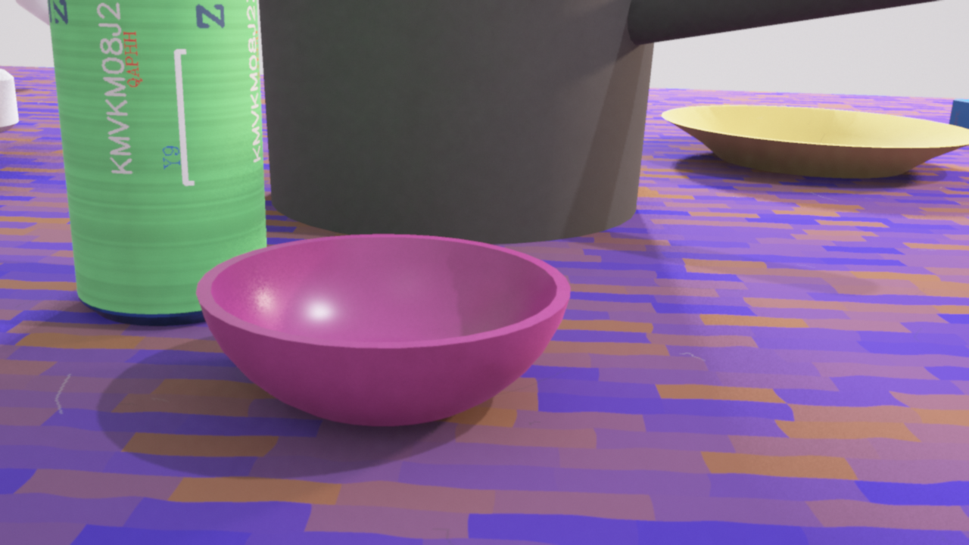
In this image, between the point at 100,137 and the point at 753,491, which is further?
the point at 100,137

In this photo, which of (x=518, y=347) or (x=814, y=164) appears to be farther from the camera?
(x=814, y=164)

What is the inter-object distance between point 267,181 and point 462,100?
0.503 ft

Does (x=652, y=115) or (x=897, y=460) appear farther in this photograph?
(x=652, y=115)

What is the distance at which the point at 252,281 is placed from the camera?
221mm

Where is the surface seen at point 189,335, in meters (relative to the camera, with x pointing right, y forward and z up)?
(-0.079, 0.244, -0.017)

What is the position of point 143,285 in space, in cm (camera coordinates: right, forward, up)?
(-9.0, 24.2, -0.4)

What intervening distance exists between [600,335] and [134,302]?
0.126 m

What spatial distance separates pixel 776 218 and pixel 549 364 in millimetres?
206

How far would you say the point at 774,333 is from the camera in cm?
26.0

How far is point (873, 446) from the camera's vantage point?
195 millimetres

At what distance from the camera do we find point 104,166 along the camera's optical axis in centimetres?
23.4

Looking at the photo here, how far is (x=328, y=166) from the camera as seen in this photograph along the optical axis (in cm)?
34.7

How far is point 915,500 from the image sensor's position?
0.174m

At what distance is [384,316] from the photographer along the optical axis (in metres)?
0.238

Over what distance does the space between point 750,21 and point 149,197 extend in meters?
0.214

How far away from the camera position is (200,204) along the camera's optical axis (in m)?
0.241

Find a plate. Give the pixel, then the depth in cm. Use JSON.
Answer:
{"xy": [821, 132], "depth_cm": 60.3}
